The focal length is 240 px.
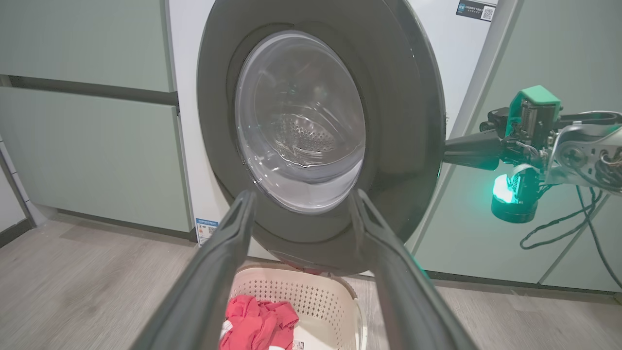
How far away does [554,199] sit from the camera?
21.77 inches

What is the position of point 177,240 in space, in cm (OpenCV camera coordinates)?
(-44.2, 24.6, 79.1)

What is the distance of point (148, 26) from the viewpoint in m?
0.46

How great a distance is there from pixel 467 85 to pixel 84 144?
907mm

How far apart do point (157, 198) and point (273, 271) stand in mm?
390

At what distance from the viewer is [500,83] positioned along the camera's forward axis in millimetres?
450

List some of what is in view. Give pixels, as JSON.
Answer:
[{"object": "washing machine door", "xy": [399, 121]}]

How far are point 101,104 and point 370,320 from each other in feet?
2.80

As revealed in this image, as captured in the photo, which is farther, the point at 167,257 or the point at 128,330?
the point at 167,257

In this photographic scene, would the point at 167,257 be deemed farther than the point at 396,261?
Yes

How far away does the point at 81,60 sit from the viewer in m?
0.51

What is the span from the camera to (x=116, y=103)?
545 millimetres

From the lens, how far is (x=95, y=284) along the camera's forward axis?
0.62m

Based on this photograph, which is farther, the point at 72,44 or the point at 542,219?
the point at 542,219

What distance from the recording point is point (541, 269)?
2.154ft

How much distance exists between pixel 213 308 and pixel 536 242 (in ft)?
2.80

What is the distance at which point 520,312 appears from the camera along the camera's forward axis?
684 millimetres

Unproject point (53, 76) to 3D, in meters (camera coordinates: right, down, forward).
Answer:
(-0.601, -0.212, 0.527)
